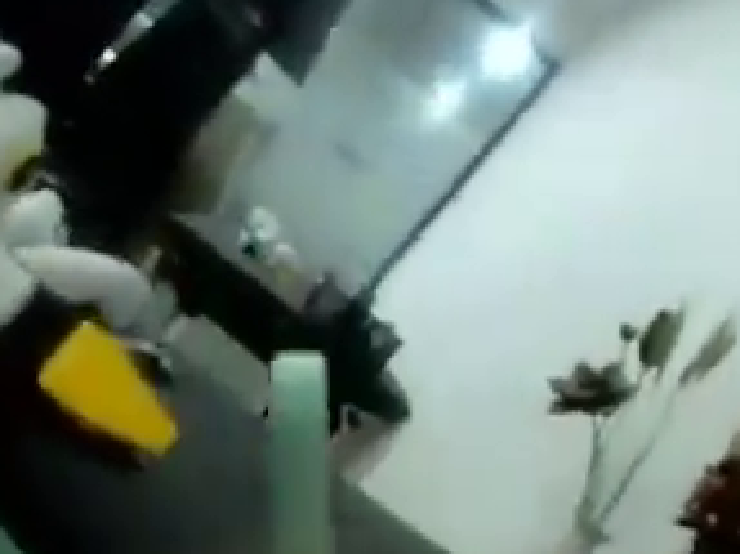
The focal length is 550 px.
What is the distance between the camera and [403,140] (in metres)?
2.276

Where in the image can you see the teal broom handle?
[297, 465]

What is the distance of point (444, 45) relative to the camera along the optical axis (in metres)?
2.264

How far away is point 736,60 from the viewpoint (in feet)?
3.089

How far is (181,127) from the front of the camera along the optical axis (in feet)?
3.003

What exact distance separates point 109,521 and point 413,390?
3.613ft

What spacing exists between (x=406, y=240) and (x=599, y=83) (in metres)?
1.040

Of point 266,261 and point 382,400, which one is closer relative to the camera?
point 382,400

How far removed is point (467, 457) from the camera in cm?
88.1

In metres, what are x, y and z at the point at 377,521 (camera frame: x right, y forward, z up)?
(0.011, 0.455, -0.221)

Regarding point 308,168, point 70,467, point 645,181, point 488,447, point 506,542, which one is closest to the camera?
point 70,467

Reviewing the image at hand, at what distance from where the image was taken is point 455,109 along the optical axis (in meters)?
2.288

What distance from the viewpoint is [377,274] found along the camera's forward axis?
7.573ft

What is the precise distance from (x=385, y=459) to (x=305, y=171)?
1425 mm

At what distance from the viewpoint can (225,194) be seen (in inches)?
86.44

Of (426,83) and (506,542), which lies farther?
(426,83)

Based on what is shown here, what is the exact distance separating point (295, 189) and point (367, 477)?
140.8 cm

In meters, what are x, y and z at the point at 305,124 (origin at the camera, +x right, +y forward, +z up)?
(-0.262, 2.223, 0.648)
